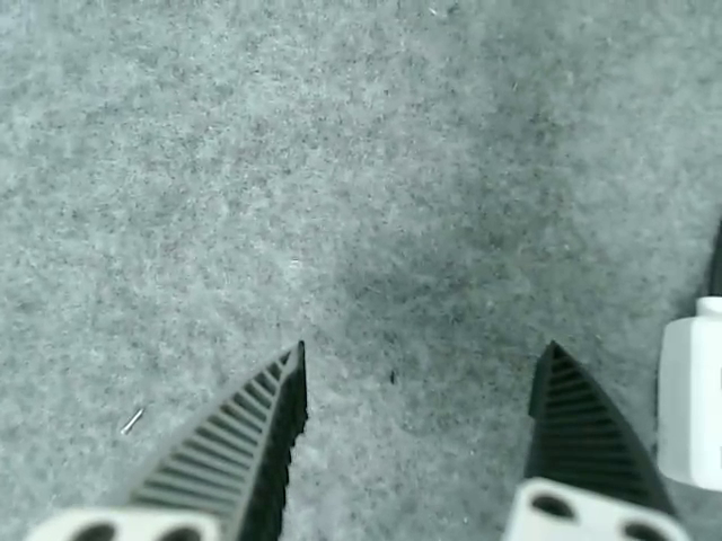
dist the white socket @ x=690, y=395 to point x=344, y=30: 6.3 in.
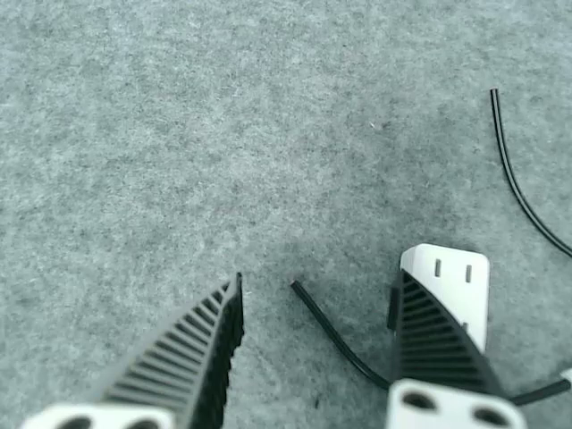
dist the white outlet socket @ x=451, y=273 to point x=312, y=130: 3.6 in.
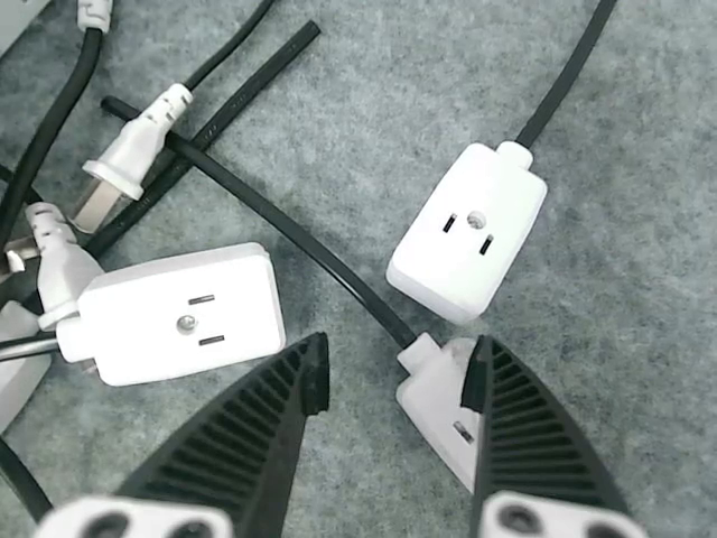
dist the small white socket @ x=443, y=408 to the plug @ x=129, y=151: 4.6 in.
